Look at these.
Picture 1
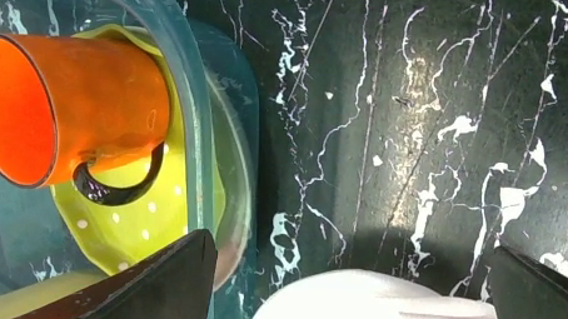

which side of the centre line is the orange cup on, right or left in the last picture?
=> Left.
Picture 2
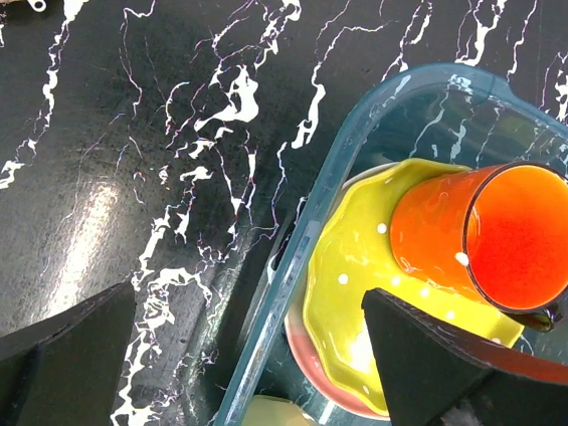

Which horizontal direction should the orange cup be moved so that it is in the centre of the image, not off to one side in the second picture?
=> Left.
